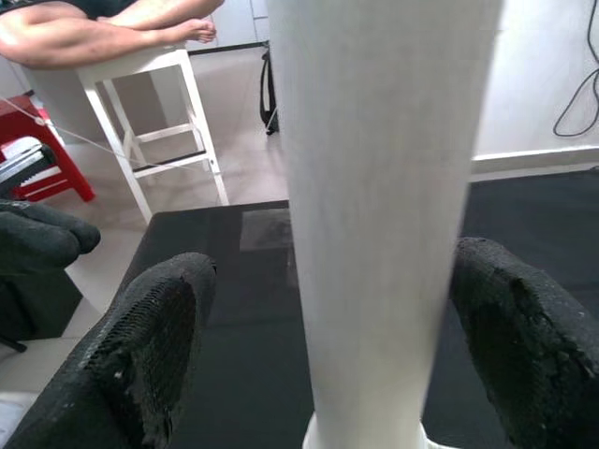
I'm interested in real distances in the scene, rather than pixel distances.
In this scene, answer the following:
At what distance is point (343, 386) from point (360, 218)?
1.90 inches

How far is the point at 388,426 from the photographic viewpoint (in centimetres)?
9.6

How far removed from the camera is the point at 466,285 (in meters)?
0.083

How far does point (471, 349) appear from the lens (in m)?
0.084

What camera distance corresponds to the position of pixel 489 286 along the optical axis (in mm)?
75

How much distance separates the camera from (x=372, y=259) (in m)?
0.068

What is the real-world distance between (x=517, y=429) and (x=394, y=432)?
0.129 feet

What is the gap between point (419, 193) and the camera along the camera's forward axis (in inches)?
2.39

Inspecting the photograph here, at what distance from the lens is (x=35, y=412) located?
55 mm

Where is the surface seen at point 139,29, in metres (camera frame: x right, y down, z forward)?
(-0.449, -0.535, 1.059)

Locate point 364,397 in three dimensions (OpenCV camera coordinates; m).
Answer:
(0.015, 0.042, 0.090)

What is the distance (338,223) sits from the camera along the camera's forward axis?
66mm

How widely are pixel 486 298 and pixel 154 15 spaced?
121.9 cm

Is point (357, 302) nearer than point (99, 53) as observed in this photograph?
Yes

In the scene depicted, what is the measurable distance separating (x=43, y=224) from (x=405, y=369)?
0.183 m

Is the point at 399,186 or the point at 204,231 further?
the point at 204,231

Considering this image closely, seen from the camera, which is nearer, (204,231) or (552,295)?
(552,295)

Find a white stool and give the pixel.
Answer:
(159,122)
